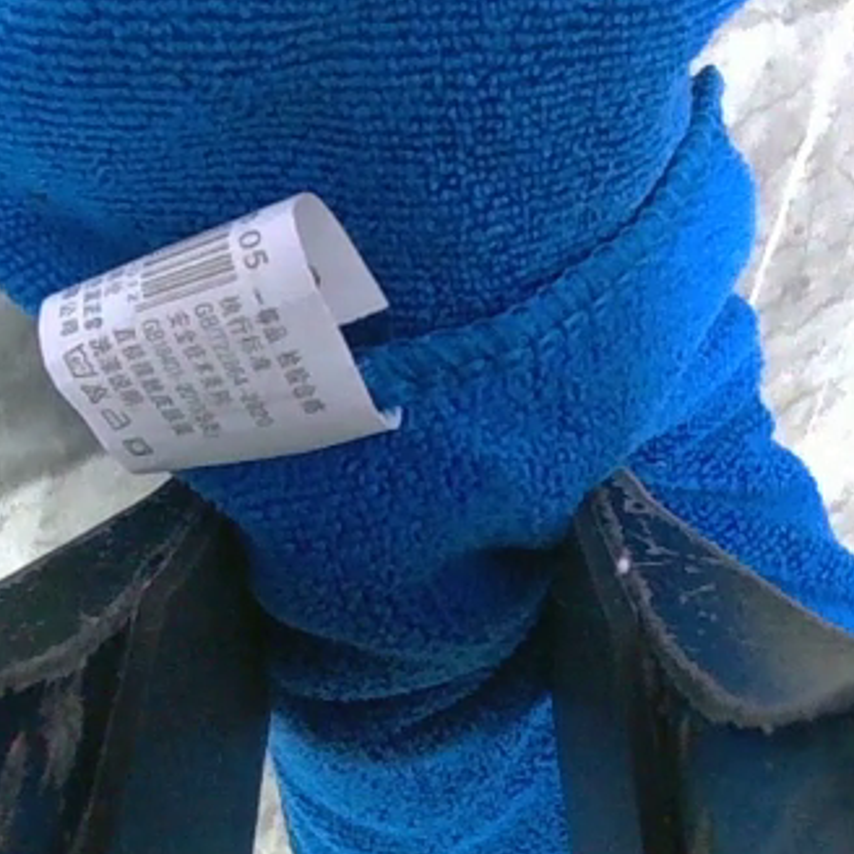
The white label is approximately 0.029 m in width.
Measured in 3D, the distance from the white label @ (196, 358) to the blue towel @ (373, 14) is 0.033 m.
The white label lies at roughly 0.096 m from the camera.
